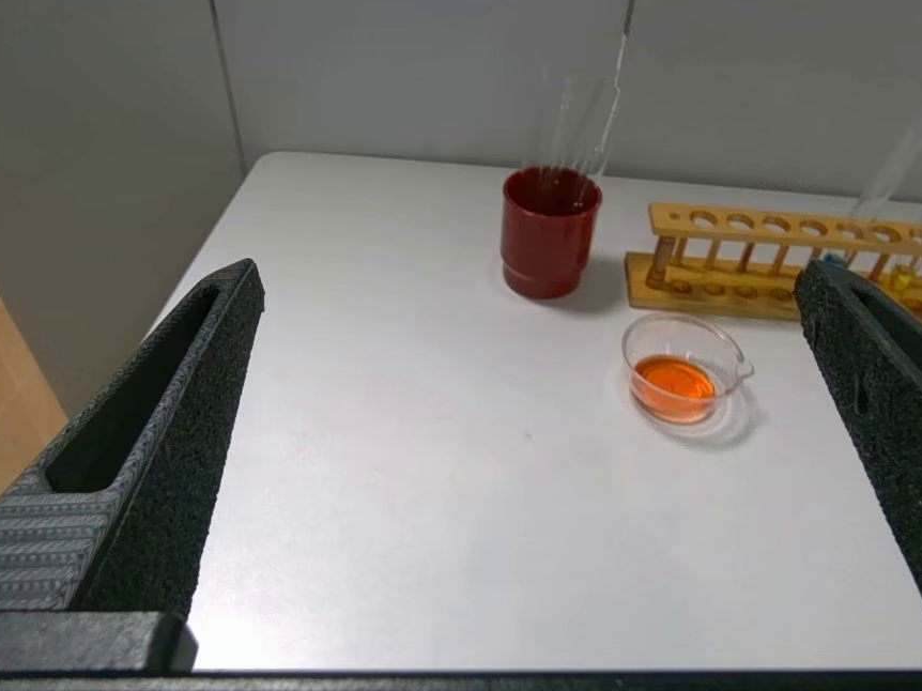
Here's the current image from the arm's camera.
Find the true width of the red cup. A rough figure will do. Use a full sentence.
Answer:
To grasp the red cup, the gripper must open about 73 millimetres.
Tell me the actual length of the red cup. A rough figure will do. Use a full sentence.
Answer:
The longest side of the red cup is approximately 112 millimetres.
